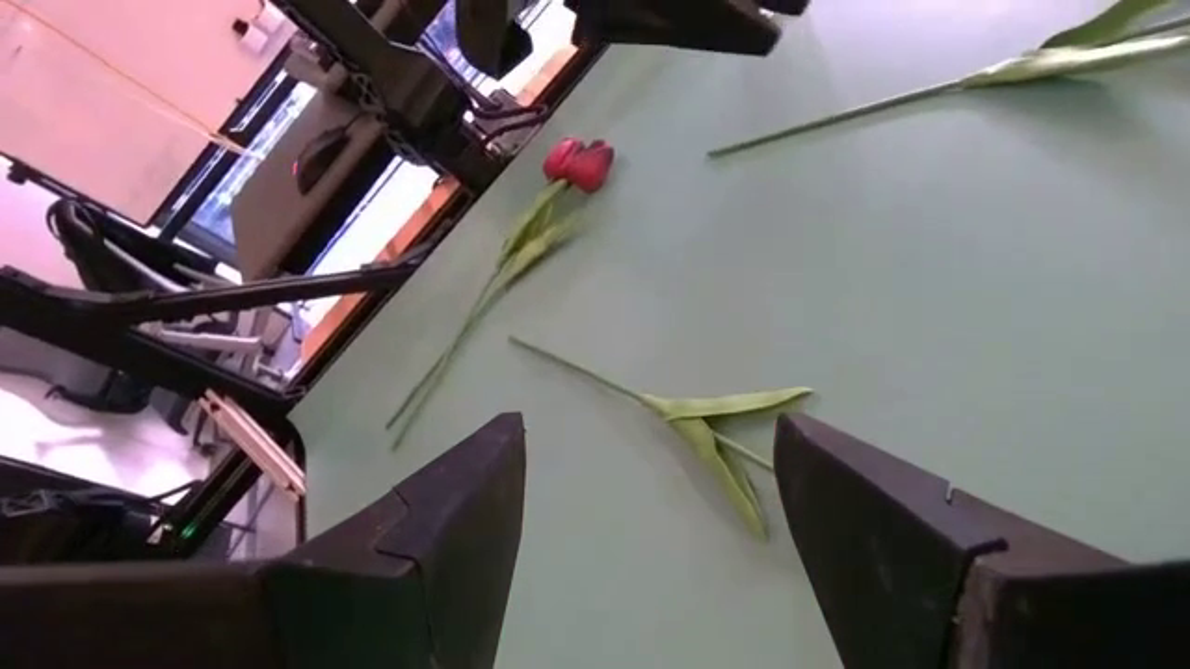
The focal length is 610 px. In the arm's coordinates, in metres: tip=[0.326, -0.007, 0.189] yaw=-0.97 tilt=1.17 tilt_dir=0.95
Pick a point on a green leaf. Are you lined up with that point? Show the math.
Green leaf: at (1101, 30)
Spot straight below the gripper: (957, 638)
Offset right in the picture ≈ 0.162 m
Offset up in the picture ≈ 0.260 m
Picture right, in the arm's axes = (cos(yaw), sin(yaw)) = (cos(-0.97), sin(-0.97)) = (0.565, -0.825)
Picture up, in the arm's axes = (-sin(yaw), cos(yaw)) = (0.825, 0.565)
Move = offset right × picture right + offset up × picture up = 0.162 × (0.565, -0.825) + 0.260 × (0.825, 0.565) = (0.306, 0.013) m
Target = tip + move = (0.326, -0.007) + (0.306, 0.013) = (0.632, 0.006) m
Distance to move = √(0.306² + 0.013²) = 0.306 m
Lined up (within 0.02 m)? 0.306 ≥ 0.02, so no
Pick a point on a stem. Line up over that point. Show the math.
Stem: at (581, 370)
Spot straight below the gripper: (957, 638)
Offset right in the picture ≈ -0.185 m
Offset up in the picture ≈ 0.203 m
Picture right, in the arm's axes = (cos(yaw), sin(yaw)) = (cos(-0.97), sin(-0.97)) = (0.565, -0.825)
Picture up, in the arm's axes = (-sin(yaw), cos(yaw)) = (0.825, 0.565)
Move = offset right × picture right + offset up × picture up = -0.185 × (0.565, -0.825) + 0.203 × (0.825, 0.565) = (0.063, 0.267) m
Target = tip + move = (0.326, -0.007) + (0.063, 0.267) = (0.389, 0.260) m
Distance to move = √(0.063² + 0.267²) = 0.274 m
Lined up before moving (within 0.02 m)? 0.274 ≥ 0.02, so no
